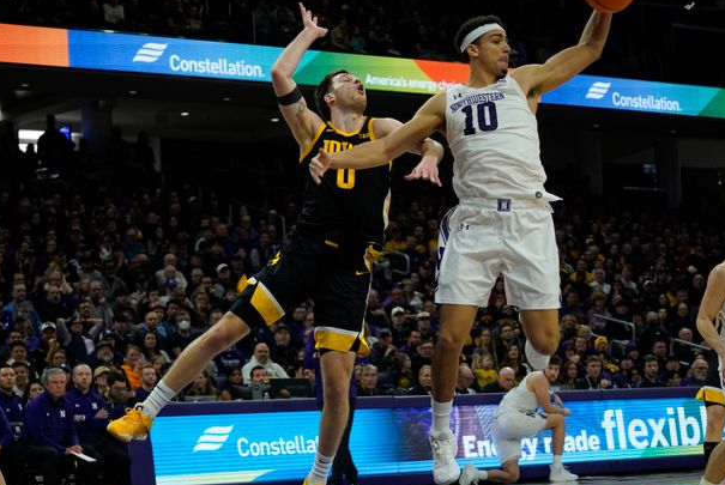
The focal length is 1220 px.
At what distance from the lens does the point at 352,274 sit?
778 cm

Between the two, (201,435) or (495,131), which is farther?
(201,435)

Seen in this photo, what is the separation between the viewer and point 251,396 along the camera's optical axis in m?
15.7

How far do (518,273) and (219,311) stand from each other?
475 inches

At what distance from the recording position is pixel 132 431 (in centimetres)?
731

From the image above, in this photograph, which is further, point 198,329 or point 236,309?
point 198,329

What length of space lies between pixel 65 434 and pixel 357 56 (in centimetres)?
1374

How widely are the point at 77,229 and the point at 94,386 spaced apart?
6.56 m

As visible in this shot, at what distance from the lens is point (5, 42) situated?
71.0ft

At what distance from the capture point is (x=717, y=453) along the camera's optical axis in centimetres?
957

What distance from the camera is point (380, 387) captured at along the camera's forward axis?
662 inches

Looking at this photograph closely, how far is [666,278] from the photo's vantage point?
2720 centimetres

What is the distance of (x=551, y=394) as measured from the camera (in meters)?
16.0

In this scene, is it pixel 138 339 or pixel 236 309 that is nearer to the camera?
pixel 236 309

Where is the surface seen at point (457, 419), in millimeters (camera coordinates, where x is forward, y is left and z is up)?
(16122, -1251, -2343)

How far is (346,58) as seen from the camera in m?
25.4

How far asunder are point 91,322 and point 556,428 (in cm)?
671

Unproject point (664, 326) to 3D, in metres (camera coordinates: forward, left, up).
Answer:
(25.08, -6.20, -1.72)

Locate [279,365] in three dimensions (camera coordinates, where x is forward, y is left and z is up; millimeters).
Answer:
(17373, 1178, -1759)

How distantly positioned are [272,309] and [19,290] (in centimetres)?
1048

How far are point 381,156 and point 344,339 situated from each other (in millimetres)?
1335

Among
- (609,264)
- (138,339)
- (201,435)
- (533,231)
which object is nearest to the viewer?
(533,231)

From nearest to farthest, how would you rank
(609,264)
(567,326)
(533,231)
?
(533,231) < (567,326) < (609,264)
